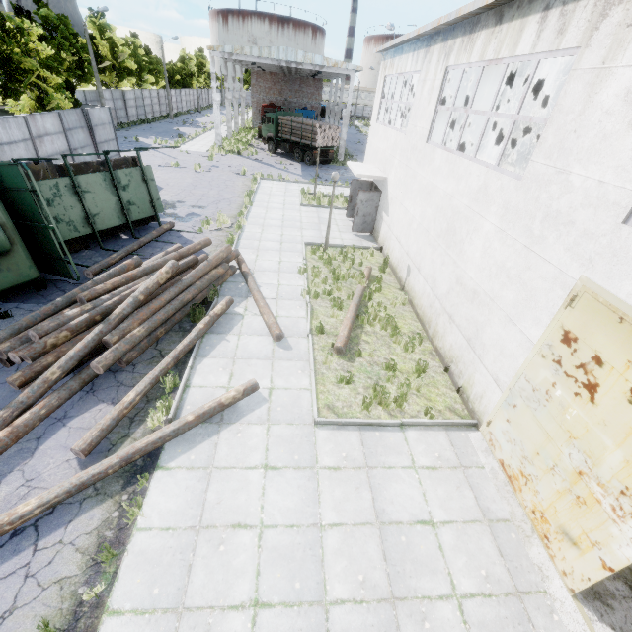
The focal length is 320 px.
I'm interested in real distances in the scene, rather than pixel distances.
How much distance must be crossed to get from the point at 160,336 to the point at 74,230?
6.73 m

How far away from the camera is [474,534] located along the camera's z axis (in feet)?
18.0

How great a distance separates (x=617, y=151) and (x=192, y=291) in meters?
9.67

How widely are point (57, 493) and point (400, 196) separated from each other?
13533 mm

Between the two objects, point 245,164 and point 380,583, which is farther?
point 245,164

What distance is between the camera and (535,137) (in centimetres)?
1938

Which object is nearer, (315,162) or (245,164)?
(245,164)

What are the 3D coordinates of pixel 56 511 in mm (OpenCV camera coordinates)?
(-4211, 3168, 5133)

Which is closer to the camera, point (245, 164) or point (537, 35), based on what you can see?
point (537, 35)

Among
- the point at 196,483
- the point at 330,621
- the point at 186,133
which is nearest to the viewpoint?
the point at 330,621

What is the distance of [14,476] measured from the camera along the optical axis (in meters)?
5.48

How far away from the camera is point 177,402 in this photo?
693 centimetres

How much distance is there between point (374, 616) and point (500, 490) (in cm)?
334

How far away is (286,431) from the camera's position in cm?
677

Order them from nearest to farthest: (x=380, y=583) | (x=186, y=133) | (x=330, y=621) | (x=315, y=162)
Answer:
(x=330, y=621), (x=380, y=583), (x=315, y=162), (x=186, y=133)

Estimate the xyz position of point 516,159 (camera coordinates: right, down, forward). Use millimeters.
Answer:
(12739, -9922, 20031)

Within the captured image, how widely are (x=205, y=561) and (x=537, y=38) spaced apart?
10.9 meters

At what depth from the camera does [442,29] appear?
1003 cm

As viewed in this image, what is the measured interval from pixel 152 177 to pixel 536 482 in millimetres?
16625

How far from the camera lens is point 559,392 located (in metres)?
5.19

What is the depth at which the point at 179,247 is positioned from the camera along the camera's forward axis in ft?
39.3

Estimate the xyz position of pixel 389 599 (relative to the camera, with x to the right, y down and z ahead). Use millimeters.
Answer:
(1083, 4180, 4652)

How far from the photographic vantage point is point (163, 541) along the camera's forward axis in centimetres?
495
